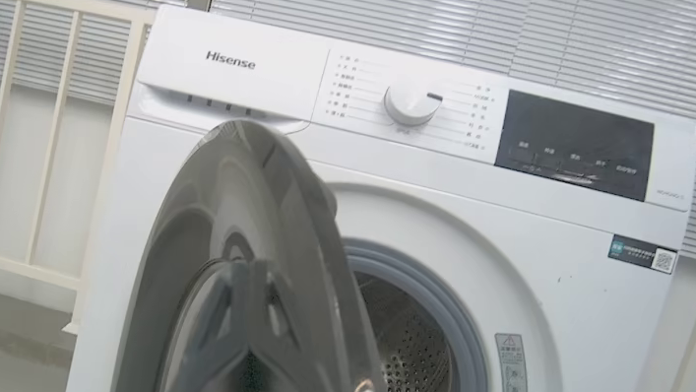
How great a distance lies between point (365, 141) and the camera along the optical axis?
0.528m

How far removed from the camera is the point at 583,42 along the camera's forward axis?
141.1 cm

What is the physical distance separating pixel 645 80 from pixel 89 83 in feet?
4.928

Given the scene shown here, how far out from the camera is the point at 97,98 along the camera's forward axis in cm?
129.3

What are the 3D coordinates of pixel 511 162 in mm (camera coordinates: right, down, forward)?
(164, -33, 538)

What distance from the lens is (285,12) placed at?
1.357m

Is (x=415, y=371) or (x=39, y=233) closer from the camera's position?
(x=415, y=371)

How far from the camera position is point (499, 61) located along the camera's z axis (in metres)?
1.385

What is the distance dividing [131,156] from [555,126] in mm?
453

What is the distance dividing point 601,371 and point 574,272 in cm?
10.9

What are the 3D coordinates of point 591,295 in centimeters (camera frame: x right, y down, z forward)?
(24.4, 10.4, 53.6)

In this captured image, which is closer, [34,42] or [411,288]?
[411,288]

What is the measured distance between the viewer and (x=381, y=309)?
0.564 meters

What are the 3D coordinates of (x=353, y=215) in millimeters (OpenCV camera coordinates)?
(5, 22, 537)

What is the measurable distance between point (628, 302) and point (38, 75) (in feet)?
4.806

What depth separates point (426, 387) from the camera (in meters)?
0.573

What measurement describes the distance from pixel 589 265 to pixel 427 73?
0.256 meters

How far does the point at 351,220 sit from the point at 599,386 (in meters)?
0.307

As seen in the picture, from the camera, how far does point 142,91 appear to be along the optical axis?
20.23 inches

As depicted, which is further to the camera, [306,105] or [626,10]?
[626,10]

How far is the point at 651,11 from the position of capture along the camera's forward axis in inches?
55.93
